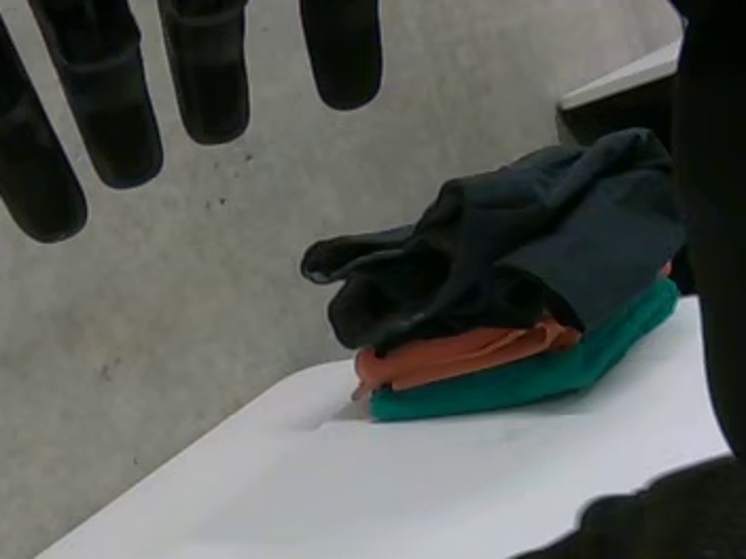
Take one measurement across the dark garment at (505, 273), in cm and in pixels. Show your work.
Physical size ≈ 10.4 cm
Endpoints: (472, 176), (523, 326)
Apparent size = √((523 - 472)² + (326 - 176)²) = 158 px
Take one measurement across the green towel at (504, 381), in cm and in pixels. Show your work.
Physical size ≈ 21.8 cm
Endpoints: (411, 418), (667, 317)
Apparent size = √((667 - 411)² + (418 - 317)²) = 275 px
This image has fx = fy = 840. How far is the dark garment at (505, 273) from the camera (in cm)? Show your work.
Distance = focal length · physical size / apparent size = 840 · 10.4 / 158 = 55.3 cm
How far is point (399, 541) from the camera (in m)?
0.480
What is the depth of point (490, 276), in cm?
54.7
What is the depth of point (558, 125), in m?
1.645
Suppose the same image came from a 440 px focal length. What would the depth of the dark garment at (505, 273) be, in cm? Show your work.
Distance = focal length · physical size / apparent size = 440 · 10.4 / 158 = 29.0 cm
